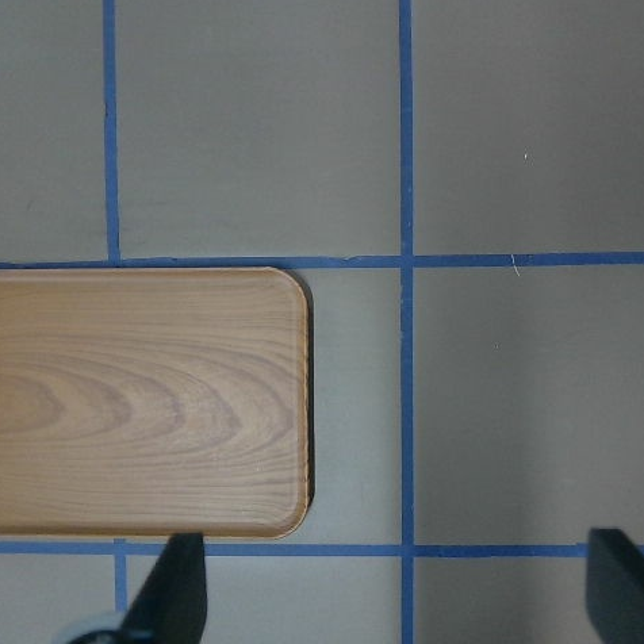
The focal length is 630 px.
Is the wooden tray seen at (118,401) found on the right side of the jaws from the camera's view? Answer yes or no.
no
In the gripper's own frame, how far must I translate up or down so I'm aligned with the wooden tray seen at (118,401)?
down 0.050 m
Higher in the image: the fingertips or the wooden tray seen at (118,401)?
the wooden tray seen at (118,401)
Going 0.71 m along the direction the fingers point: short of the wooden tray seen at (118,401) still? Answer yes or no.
no
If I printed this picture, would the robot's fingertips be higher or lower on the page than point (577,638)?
higher
